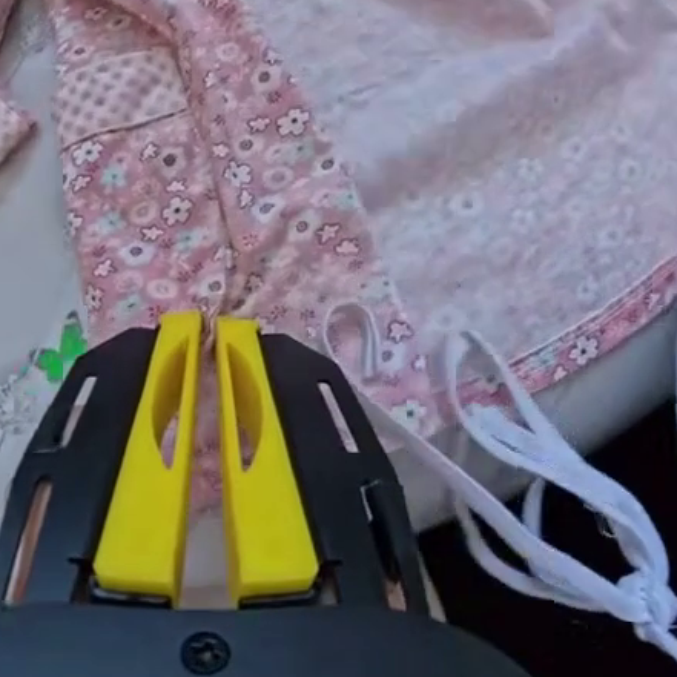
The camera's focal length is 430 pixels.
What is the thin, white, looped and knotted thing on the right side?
It is a white cord or drawstring tied in a knot.
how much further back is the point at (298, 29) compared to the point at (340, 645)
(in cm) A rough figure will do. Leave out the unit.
13
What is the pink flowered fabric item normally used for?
Wearing as clothing
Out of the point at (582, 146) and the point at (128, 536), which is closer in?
point at (128, 536)
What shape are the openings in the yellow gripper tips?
They are long, half-oval openings with one curved side.
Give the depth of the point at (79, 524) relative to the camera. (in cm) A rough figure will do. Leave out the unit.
6
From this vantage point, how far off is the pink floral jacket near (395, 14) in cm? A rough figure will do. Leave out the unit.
18
